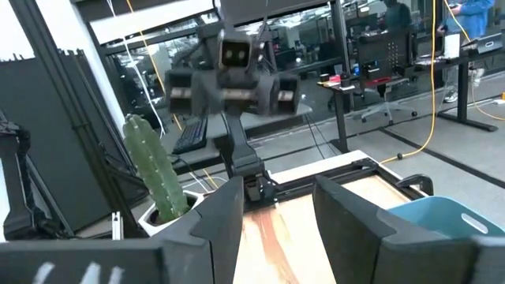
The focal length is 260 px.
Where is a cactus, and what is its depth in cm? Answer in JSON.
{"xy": [143, 143], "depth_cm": 51.2}
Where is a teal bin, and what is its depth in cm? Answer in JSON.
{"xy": [437, 213], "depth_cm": 48.8}
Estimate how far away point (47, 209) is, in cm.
239.8
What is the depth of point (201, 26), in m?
0.418
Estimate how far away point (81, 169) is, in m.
2.641
